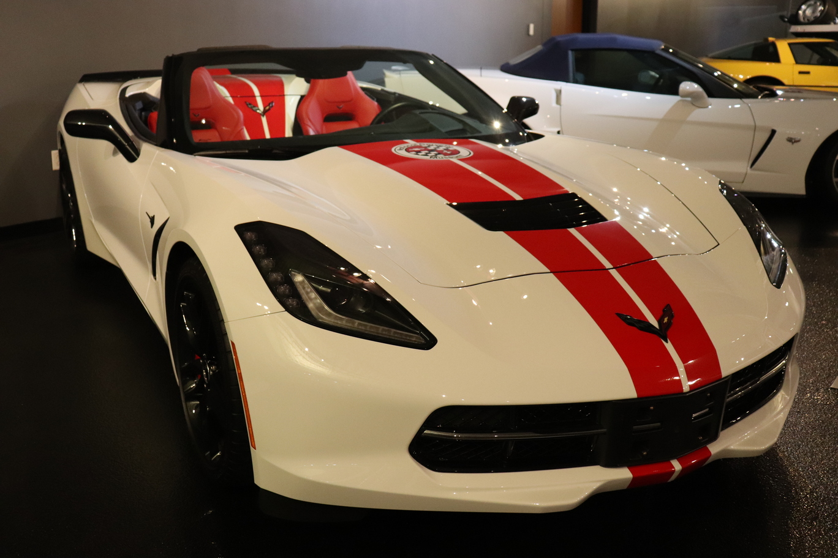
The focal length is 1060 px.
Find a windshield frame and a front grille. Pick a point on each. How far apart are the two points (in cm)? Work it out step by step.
Windshield frame: pixel (313, 142), depth ~ 463.2 cm
Front grille: pixel (593, 426), depth ~ 321.2 cm
Offset across the image ~ 144.4 cm
Depth offset = 463.2 - 321.2 = 142.0 cm
Distance = sqrt(offset across the image**2 + depth offset**2) = sqrt(144.4**2 + 142.0**2) = 202.5 cm
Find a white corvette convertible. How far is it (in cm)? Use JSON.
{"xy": [425, 282], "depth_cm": 341.5}
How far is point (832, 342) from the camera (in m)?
5.077
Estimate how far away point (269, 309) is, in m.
3.260
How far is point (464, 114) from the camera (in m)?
5.208
